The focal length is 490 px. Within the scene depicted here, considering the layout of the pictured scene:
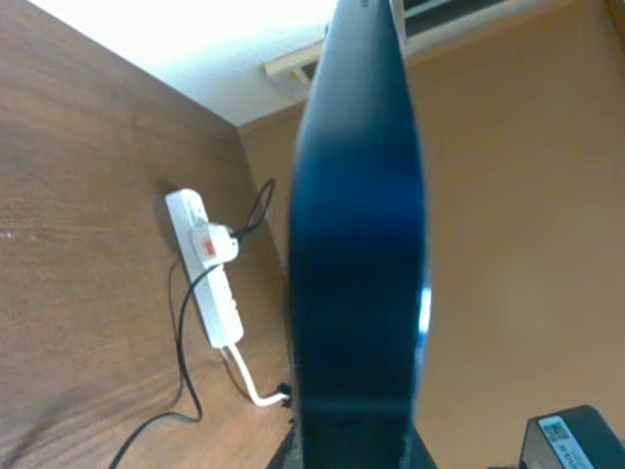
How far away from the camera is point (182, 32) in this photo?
2.115 ft

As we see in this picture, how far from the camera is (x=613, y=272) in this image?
0.850 metres

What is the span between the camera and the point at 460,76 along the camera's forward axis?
943mm

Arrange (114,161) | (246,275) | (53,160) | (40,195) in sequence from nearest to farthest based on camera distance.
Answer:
(40,195) < (53,160) < (114,161) < (246,275)

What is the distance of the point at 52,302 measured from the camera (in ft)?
1.348

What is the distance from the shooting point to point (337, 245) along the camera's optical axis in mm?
47

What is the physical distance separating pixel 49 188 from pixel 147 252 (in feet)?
0.446

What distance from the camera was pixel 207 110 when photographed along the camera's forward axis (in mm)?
912

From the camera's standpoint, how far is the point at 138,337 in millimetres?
498

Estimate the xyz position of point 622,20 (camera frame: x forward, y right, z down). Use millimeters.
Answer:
(855, 569, -394)

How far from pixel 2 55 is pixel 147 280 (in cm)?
24.1

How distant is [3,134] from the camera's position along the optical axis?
429 mm

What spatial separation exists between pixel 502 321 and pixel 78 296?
73.4 cm

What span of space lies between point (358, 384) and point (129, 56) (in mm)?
705

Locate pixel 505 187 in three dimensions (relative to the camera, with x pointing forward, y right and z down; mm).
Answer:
(912, 370, -90)

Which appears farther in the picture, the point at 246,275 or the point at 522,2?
the point at 522,2

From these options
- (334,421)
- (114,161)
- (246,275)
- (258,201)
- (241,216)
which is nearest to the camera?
(334,421)

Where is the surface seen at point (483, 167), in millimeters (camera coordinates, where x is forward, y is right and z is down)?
(925, 330, -129)

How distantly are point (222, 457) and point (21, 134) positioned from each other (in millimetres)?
386

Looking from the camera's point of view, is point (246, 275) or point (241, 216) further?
point (241, 216)

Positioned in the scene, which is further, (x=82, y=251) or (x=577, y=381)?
(x=577, y=381)

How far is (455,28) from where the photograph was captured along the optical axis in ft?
3.102

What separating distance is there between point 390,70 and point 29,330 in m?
0.394
